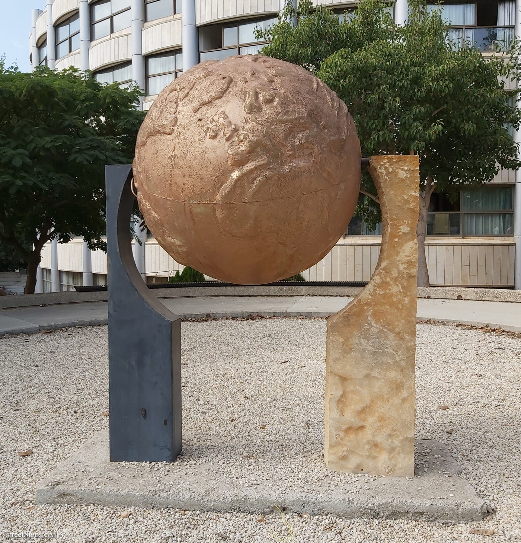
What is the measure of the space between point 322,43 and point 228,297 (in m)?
7.25

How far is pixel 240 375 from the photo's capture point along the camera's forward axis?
6.89m

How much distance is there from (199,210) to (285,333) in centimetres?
661

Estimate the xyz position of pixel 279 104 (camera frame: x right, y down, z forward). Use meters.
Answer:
(0.12, -1.06, 3.28)

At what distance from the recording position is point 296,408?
5.55 m

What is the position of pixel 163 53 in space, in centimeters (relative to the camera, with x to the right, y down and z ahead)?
(-405, -908, 2150)

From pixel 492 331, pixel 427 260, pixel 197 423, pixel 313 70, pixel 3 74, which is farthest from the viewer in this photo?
pixel 427 260

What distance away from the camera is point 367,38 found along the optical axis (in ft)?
44.6

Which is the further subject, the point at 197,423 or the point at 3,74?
the point at 3,74

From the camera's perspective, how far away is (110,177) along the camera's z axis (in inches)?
158

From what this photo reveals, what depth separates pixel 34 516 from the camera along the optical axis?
11.1 feet

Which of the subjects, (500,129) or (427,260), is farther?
(427,260)

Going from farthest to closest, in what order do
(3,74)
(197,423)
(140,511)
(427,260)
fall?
(427,260), (3,74), (197,423), (140,511)

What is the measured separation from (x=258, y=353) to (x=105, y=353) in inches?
97.4

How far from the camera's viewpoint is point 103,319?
10781 mm

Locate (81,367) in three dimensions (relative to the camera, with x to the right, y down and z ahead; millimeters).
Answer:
(-2565, 1383, 7406)

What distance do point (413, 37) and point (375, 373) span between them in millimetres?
11690

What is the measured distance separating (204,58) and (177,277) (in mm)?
9461

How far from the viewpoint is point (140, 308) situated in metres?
3.96

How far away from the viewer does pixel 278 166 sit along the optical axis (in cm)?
321

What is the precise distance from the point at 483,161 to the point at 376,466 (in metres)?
11.3

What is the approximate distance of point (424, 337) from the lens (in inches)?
368

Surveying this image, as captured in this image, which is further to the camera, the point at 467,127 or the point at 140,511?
the point at 467,127
